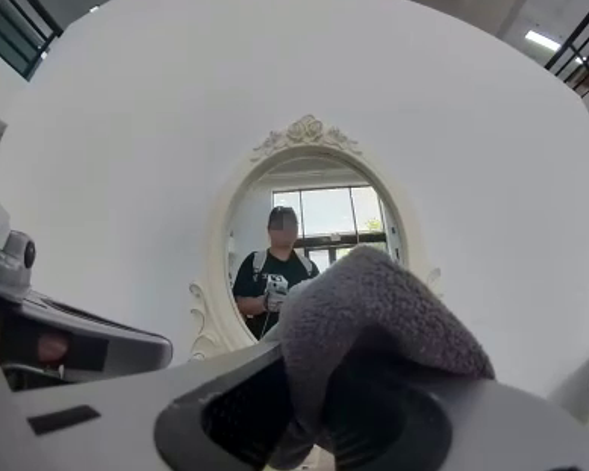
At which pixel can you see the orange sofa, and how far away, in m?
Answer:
not visible
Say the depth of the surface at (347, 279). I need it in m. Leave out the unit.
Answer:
0.08
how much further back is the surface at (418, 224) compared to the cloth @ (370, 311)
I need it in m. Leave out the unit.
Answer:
0.44
